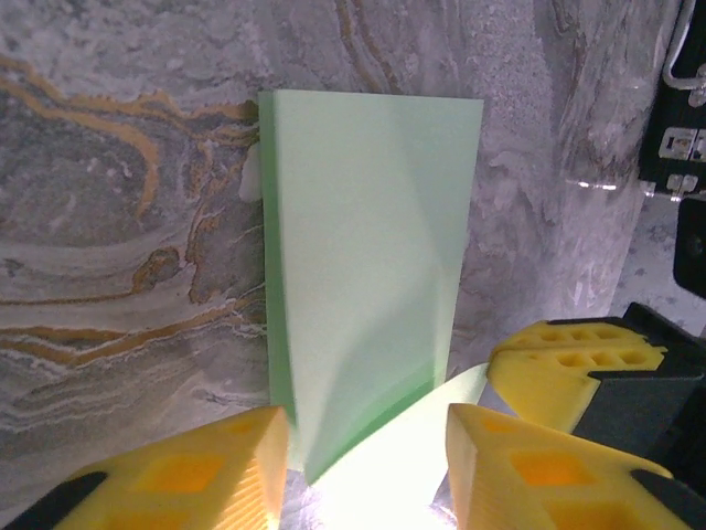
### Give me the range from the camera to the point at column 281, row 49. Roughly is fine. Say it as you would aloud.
nine centimetres

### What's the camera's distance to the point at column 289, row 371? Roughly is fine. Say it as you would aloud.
eleven centimetres

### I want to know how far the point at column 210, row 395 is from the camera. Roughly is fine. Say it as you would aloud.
ten centimetres

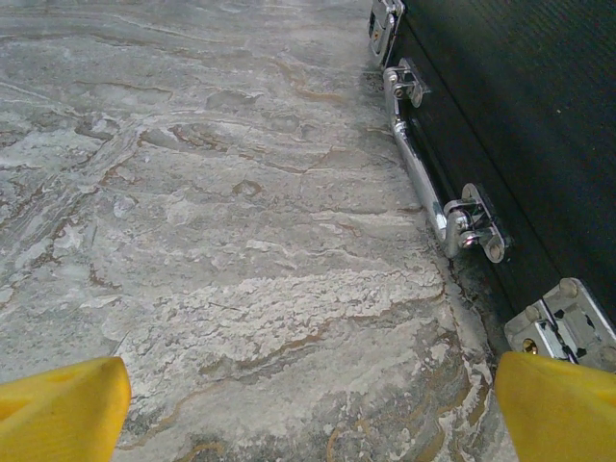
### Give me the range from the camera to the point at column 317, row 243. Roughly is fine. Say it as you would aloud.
eighteen centimetres

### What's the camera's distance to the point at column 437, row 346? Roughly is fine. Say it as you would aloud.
fifteen centimetres

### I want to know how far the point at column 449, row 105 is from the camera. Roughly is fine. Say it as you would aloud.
seventeen centimetres

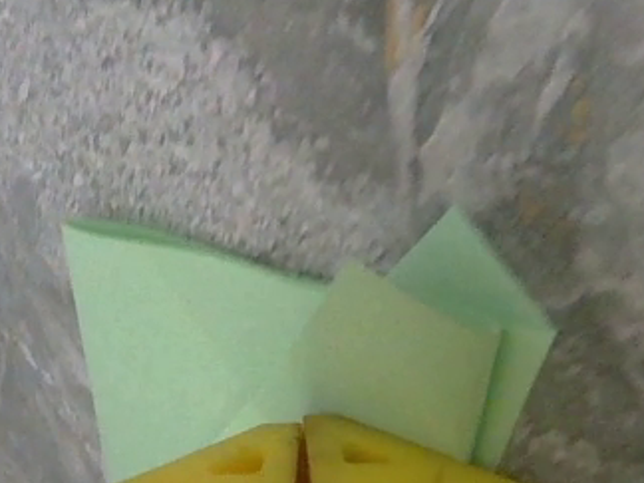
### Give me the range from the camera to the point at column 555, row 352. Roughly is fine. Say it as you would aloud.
seven centimetres

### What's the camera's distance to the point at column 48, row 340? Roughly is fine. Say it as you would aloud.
fifteen centimetres

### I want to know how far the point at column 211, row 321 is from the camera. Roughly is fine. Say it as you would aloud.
eleven centimetres

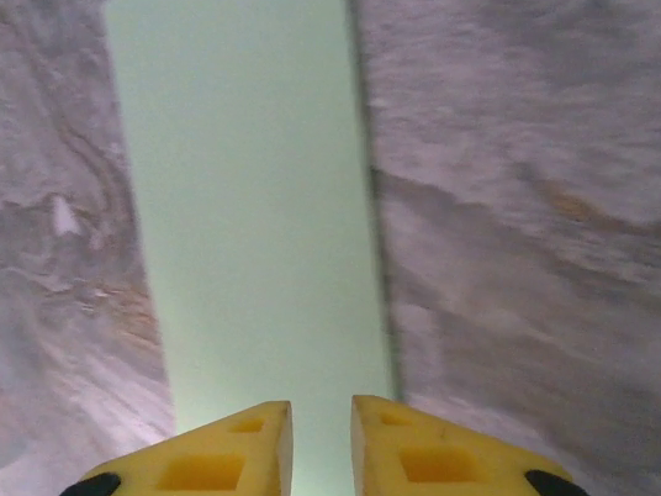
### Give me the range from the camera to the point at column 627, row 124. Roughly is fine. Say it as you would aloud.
eight centimetres

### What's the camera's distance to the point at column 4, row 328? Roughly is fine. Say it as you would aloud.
twenty-eight centimetres

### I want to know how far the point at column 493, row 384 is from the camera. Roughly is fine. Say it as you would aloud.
ten centimetres

